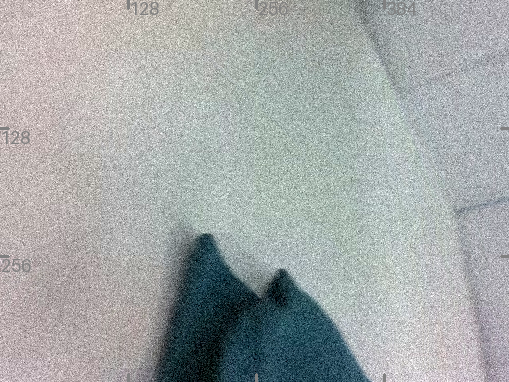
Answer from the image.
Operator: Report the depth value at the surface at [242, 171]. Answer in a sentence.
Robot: I'd estimate 14.5 in.
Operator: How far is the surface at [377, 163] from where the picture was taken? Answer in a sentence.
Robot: I'd estimate 30.2 in.
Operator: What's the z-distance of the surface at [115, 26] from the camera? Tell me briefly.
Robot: 11.2 in from the camera.
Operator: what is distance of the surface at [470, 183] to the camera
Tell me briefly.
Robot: Estimated at 46.7 in.
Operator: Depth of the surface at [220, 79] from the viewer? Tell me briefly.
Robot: Depth: 15.0 in.
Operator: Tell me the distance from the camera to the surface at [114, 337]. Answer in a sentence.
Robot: The surface at [114, 337] sits about 8.6 in away.
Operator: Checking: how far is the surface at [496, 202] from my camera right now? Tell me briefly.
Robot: Roughly 46.5 in from the viewpoint.
